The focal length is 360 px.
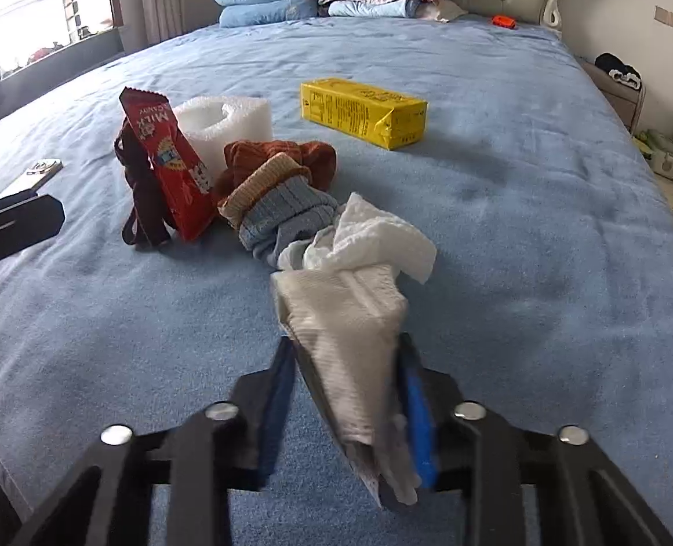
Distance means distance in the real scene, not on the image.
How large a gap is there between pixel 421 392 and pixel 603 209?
0.837 ft

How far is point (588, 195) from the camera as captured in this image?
0.785ft

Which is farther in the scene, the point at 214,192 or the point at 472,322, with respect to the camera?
the point at 214,192

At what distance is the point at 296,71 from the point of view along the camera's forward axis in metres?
0.530

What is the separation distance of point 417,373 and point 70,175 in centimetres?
43.7

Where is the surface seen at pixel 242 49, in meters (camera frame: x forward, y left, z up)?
(0.761, 0.244, 0.570)

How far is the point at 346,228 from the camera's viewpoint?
0.152m

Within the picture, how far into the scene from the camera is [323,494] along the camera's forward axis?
0.342ft

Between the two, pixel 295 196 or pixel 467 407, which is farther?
pixel 295 196

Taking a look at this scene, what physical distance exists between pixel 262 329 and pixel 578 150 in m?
0.362

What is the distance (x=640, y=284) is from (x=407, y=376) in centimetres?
19.3

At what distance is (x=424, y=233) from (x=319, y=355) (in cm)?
12.6

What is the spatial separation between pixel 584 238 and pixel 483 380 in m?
0.143

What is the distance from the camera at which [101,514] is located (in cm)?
4.2

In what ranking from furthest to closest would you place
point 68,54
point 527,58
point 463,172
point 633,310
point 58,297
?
point 68,54 → point 527,58 → point 463,172 → point 58,297 → point 633,310

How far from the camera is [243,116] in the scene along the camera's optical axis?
239 millimetres

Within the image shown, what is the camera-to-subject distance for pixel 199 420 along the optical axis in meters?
0.072

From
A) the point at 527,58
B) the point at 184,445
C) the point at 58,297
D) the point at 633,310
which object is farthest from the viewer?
the point at 527,58

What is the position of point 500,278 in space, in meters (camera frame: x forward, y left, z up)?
(0.176, -0.087, -0.004)

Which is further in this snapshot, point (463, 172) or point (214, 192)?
point (463, 172)

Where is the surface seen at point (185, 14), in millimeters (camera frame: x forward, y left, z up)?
(1769, 1029, 1728)

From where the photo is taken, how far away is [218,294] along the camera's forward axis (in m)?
0.176

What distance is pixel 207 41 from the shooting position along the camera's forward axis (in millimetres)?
1042
